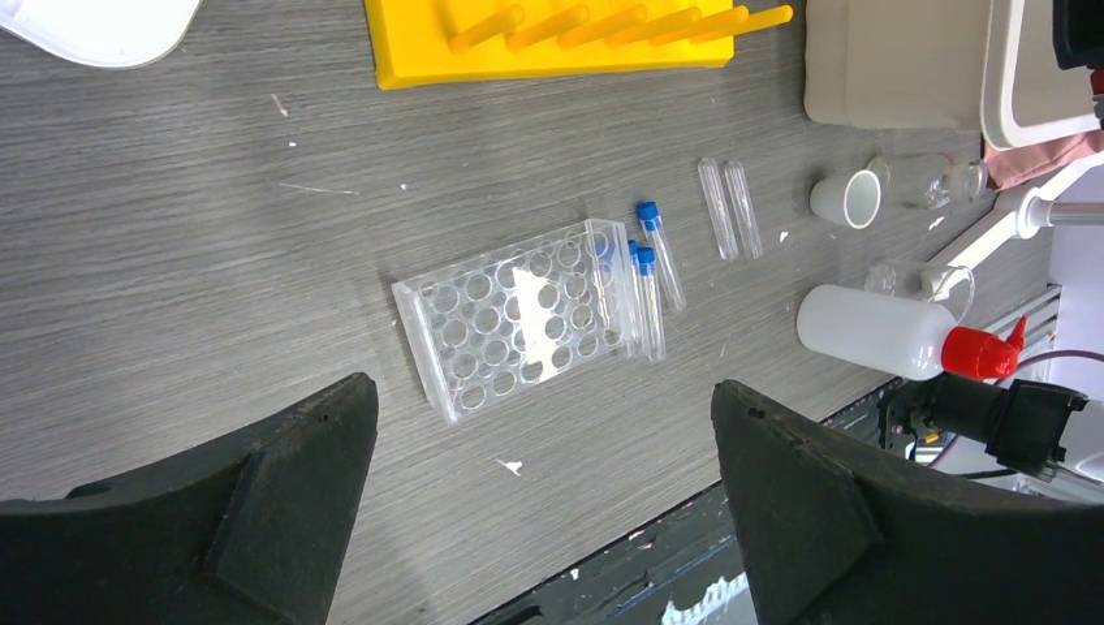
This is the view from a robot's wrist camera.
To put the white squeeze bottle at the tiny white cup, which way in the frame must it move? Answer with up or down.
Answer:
Up.
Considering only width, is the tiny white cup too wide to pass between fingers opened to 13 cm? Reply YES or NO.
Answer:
NO.
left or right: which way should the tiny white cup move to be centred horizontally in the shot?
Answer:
Left.
